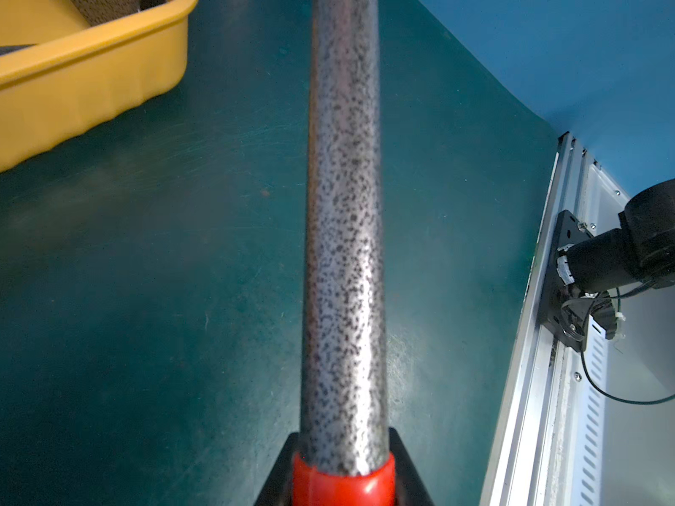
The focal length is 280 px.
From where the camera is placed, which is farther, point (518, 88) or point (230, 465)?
point (518, 88)

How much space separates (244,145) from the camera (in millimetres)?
250

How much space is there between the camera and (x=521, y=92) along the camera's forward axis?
1.704 ft

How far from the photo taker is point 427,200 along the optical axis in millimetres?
319

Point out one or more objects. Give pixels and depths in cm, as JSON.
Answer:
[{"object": "yellow box", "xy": [50, 100], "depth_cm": 15.2}, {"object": "speckled grey shaft", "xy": [344, 219], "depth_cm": 6.8}]

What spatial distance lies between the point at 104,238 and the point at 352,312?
0.196 meters

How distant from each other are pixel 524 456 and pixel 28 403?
0.369 meters

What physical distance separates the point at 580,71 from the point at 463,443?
1.838 ft

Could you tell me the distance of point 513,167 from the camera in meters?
0.419

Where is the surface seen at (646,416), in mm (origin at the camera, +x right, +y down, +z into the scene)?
(398, 196, 345)

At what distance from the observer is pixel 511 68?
0.506 metres

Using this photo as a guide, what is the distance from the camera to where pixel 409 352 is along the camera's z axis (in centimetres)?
24.2

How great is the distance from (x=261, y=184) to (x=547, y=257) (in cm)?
36.8

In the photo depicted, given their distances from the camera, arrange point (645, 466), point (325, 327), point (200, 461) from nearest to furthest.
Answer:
point (325, 327)
point (200, 461)
point (645, 466)

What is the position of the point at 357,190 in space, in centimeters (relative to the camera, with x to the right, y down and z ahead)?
(0.5, -1.4, 7.0)

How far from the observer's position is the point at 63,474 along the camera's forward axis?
0.137 m

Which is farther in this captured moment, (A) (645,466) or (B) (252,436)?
(A) (645,466)

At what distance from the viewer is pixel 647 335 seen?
414 millimetres
